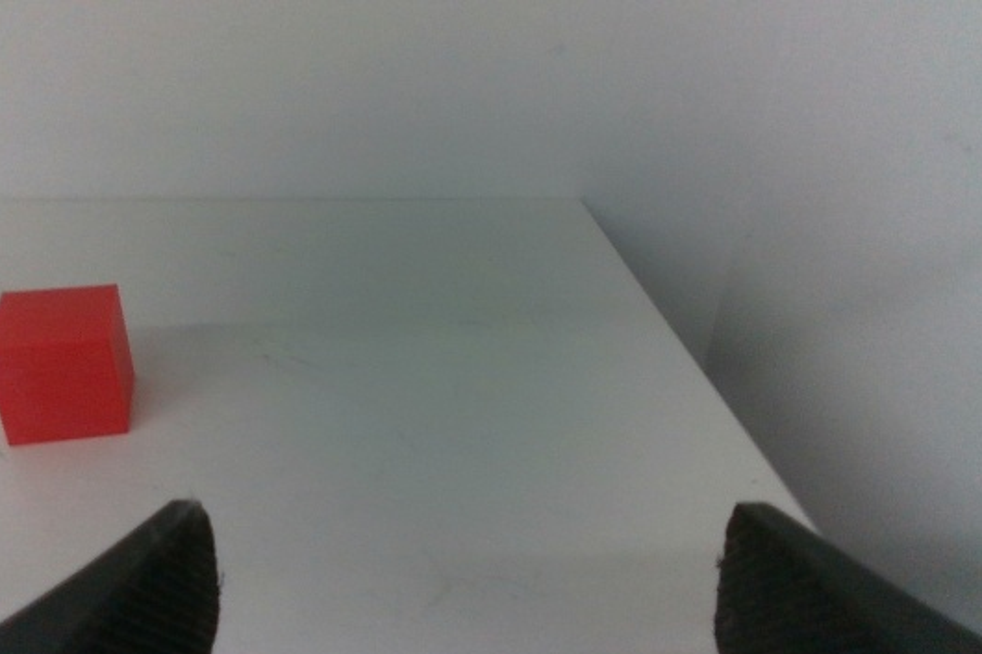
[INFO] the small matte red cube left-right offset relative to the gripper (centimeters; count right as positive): -16
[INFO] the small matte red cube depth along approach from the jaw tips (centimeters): 22
